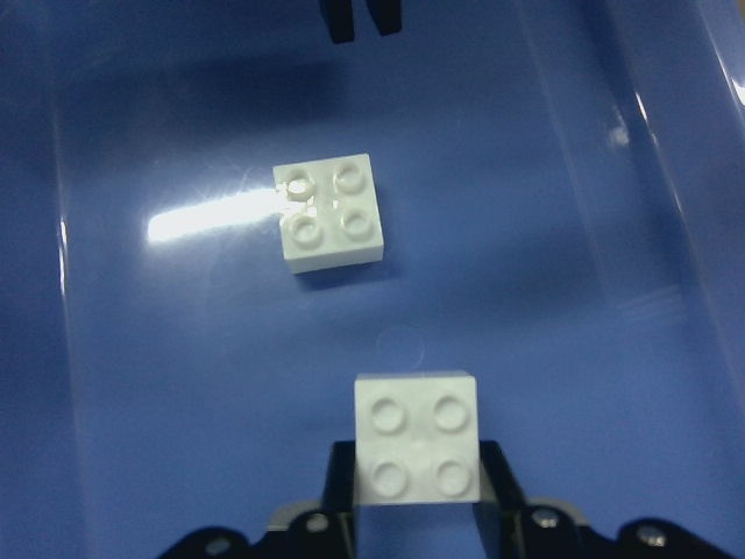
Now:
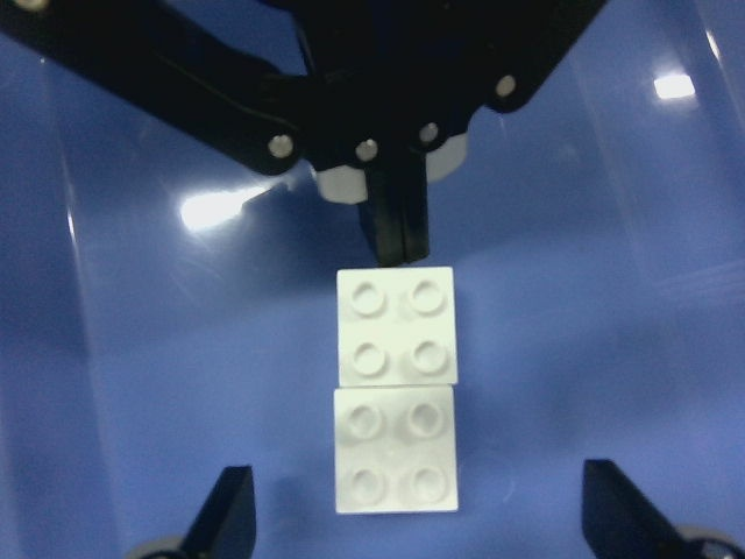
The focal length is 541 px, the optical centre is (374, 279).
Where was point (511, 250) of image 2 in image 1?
[432, 161]
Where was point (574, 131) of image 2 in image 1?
[490, 67]
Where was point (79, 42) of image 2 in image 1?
moved
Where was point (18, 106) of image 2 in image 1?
[17, 21]
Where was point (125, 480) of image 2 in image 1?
[83, 338]
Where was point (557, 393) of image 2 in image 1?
[464, 278]
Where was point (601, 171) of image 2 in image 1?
[511, 101]
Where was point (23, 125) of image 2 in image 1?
[21, 37]
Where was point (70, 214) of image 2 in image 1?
[55, 115]
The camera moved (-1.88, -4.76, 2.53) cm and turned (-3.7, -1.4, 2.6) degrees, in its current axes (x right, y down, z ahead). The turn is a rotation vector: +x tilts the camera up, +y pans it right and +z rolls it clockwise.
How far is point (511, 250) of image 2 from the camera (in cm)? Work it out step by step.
Match in image 1: (432, 161)
Lens distortion: small
With the camera's turn undone = (432, 161) rotated by (3.7, 1.4, -2.6) degrees = (440, 121)
Shift in y = 121 - 250 = -129 px
Pixels from centre = 121 - 279 = -158 px
Depth = (focal length · move down - pixels from centre · move ahead) / shift = (541 · (-4.76) - (-158) · 2.53) / (-129) = (-2575.16 - (-399.74)) / (-129) = -2175.42 / (-129) = 16.9 cm
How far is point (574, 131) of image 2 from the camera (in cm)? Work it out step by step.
Match in image 1: (490, 67)
Lens distortion: small
With the camera's turn undone = (490, 67) rotated by (3.7, 1.4, -2.6) degrees = (497, 19)
Shift in y = 19 - 131 = -112 px
Pixels from centre = 19 - 279 = -260 px
Depth = (focal length · move down - pixels from centre · move ahead) / shift = (541 · (-4.76) - (-260) · 2.53) / (-112) = (-2575.16 - (-657.8)) / (-112) = -1917.36 / (-112) = 17.1 cm
